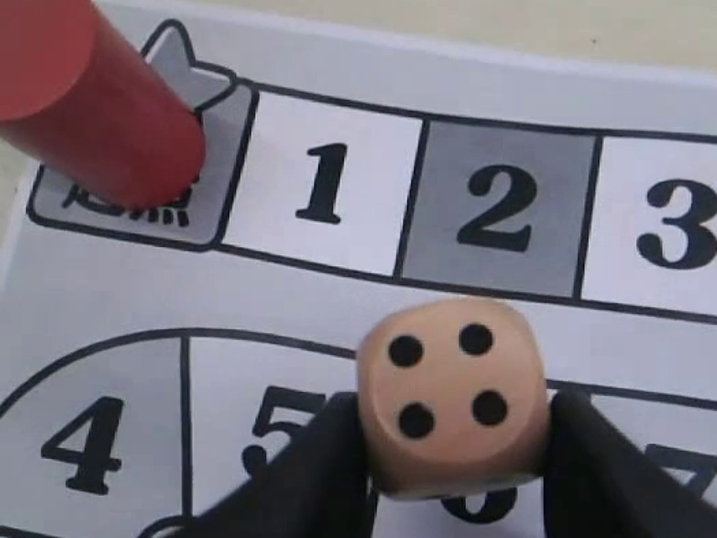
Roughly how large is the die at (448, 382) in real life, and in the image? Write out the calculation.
True span ~ 3.2 cm
Edges: (433, 303), (471, 494)
Span in pixels = sqrt((471 - 433)**2 + (494 - 303)**2) = 195 px
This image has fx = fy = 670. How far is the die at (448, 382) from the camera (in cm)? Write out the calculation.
Depth = focal length * true span / span in pixels = 670 * 3.2 / 195 = 11.0 cm
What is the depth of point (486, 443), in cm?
10.4
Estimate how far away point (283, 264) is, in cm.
17.4
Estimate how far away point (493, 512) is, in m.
0.159
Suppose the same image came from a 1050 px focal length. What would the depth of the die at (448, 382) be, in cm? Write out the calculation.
Depth = focal length * true span / span in pixels = 1050 * 3.2 / 195 = 17.2 cm
